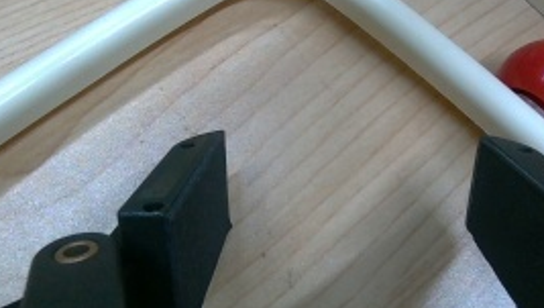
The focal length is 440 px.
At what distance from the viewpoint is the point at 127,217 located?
2.54 inches

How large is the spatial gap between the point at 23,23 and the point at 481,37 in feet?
0.425

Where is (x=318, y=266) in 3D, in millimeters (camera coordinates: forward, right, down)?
(104, 11, 27)

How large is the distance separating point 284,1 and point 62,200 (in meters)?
0.080

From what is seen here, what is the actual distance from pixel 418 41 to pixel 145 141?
0.237 feet

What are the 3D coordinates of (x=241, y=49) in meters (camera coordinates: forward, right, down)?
(0.123, -0.008, -0.029)

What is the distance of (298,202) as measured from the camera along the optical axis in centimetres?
10.9

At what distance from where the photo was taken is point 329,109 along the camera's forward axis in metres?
0.118

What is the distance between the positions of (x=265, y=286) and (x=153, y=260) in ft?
0.142

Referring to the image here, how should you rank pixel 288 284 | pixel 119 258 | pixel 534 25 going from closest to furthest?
1. pixel 119 258
2. pixel 288 284
3. pixel 534 25

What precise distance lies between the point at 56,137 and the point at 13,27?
0.035m

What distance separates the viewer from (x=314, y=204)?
10.9cm

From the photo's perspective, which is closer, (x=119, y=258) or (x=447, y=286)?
(x=119, y=258)

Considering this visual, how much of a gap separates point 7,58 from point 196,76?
0.049 m

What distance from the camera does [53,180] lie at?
0.110 m

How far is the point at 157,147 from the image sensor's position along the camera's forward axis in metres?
0.113

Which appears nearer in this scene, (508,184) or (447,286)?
(508,184)

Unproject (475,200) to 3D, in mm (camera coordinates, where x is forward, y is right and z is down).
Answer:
(87, 42, 10)

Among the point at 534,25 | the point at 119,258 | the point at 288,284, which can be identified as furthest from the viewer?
the point at 534,25

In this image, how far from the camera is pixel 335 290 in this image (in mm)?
103

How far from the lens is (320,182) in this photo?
0.365ft

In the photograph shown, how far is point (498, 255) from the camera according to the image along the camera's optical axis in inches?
3.15

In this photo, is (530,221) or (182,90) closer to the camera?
(530,221)
